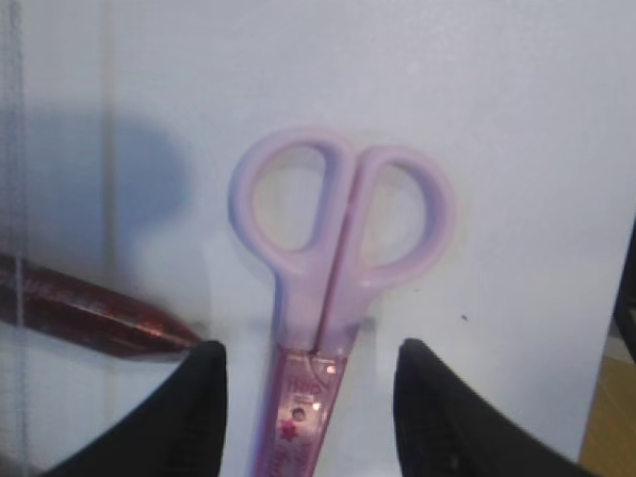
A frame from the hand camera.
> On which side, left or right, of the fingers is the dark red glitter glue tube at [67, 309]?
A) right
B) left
B
